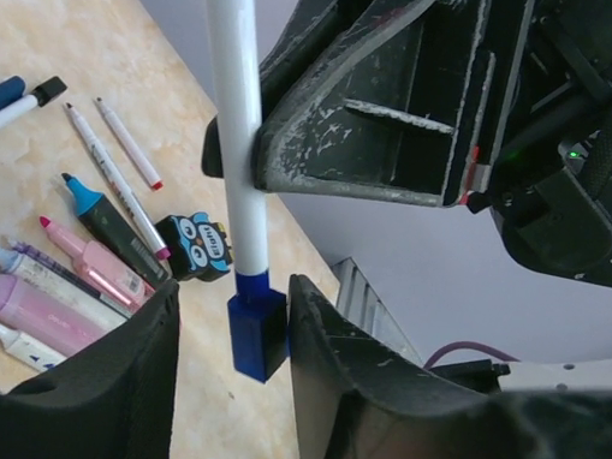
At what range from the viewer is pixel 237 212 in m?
0.119

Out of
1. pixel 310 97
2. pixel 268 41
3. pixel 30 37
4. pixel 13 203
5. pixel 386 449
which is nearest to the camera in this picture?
pixel 386 449

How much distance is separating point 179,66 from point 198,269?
27.4 centimetres

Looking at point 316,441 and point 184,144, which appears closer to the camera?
point 316,441

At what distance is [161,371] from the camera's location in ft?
0.288

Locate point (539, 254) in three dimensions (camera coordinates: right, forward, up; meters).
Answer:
(0.109, 0.261, -0.012)

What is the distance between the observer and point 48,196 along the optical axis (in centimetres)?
30.9

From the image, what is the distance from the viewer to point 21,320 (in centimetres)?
24.4

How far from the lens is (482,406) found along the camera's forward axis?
1.53 inches

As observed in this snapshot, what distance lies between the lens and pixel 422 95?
16.8 centimetres

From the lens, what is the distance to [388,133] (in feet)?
0.532

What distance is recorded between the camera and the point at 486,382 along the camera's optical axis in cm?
39.3

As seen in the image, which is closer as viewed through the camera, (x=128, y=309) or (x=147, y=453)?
(x=147, y=453)

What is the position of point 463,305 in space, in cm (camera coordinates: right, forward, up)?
(20.3, 71.6, -10.0)

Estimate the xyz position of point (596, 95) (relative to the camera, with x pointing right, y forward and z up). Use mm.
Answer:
(122, 236, 57)

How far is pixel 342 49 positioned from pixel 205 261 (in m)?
0.282

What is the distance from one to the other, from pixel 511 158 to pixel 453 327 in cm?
51.2

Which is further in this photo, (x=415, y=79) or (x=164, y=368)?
(x=415, y=79)

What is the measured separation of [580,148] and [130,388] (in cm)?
24.4

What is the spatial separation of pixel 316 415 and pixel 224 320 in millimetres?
335

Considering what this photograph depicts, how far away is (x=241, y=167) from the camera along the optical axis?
0.372 feet

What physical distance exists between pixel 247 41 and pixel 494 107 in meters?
0.103

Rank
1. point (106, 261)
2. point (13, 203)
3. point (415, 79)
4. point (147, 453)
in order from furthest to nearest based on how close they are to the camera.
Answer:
1. point (106, 261)
2. point (13, 203)
3. point (415, 79)
4. point (147, 453)
